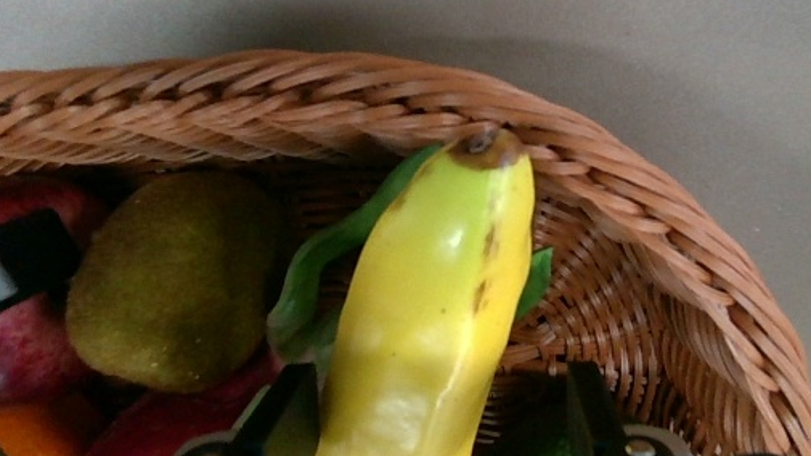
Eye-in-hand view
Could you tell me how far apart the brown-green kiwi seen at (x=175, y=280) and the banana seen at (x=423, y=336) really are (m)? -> 0.084 metres
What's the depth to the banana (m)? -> 0.126 metres
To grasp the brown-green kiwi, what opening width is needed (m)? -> 0.050 metres
